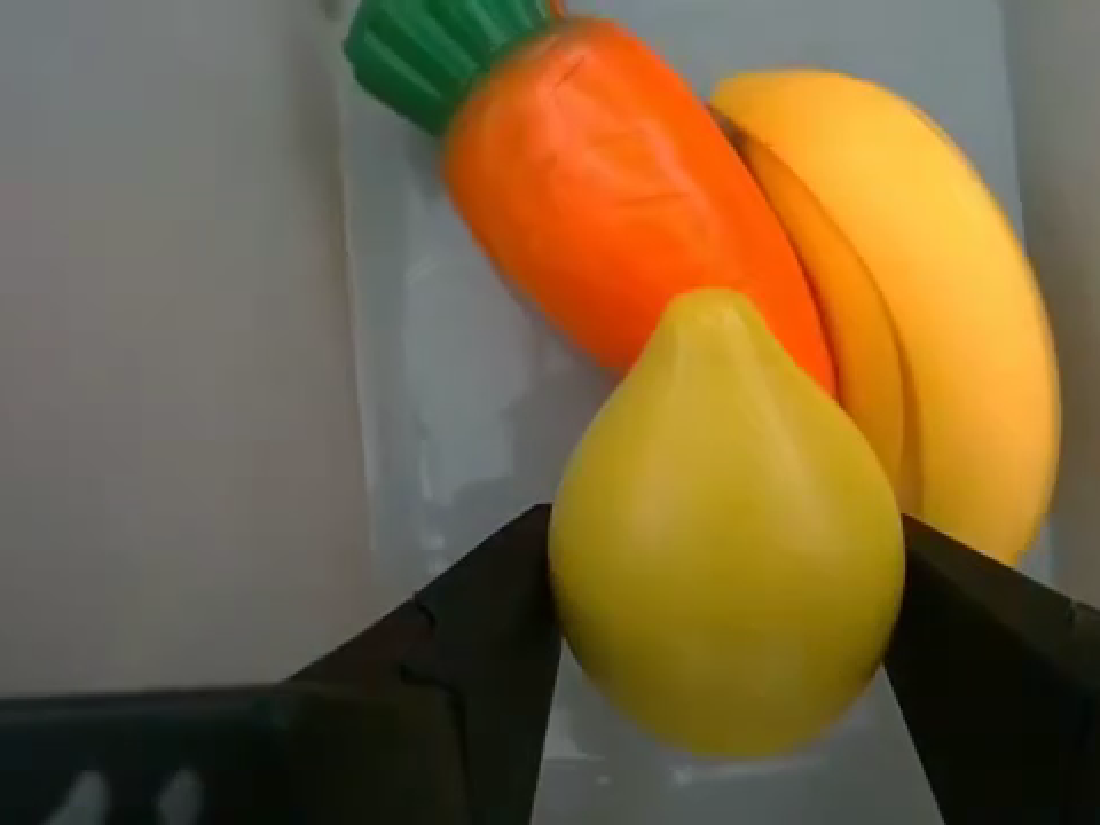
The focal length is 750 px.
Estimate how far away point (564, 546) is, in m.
0.082
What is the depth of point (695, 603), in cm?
7.4
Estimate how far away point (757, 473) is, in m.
0.073
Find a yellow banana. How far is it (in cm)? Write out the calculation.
Position in the image: (945, 321)
Opposite edges: (820, 72), (1038, 537)
Size in pixels = sqrt((1038 - 820)^2 + (537 - 72)^2) = 514 px
True size ≈ 7.4 cm
Depth = focal length * true size / size in pixels = 750 * 7.4 / 514 = 10.8 cm
